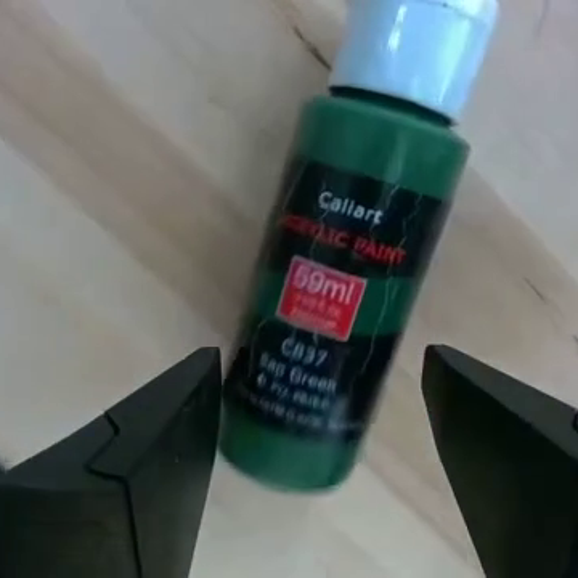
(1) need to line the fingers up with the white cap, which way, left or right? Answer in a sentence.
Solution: To line up with the white cap, the gripper must shift right.
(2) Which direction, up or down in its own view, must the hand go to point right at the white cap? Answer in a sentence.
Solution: In the gripper's camera frame, the direction toward the white cap is up.
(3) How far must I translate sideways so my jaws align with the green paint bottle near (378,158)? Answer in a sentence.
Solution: For the fingers to line up with the green paint bottle, the hand should shift 0.005 m to the right.
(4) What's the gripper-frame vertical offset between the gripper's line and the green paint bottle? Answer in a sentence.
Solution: Seen from the wrist camera, the green paint bottle sits off the gripper axis vertically, at 0.044 m up.
